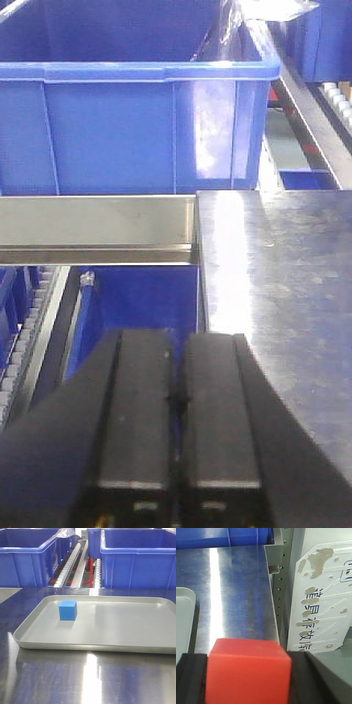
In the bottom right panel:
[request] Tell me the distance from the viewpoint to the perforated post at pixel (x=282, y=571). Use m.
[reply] 0.772 meters.
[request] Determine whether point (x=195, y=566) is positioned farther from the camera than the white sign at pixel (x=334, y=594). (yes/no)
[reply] No.
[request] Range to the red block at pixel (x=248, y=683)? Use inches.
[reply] 3.4 inches.
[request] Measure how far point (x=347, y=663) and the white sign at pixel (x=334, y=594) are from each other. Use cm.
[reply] 46.0 centimeters.
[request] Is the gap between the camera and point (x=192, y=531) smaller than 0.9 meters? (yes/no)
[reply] Yes.
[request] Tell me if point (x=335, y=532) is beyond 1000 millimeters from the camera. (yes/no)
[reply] No.
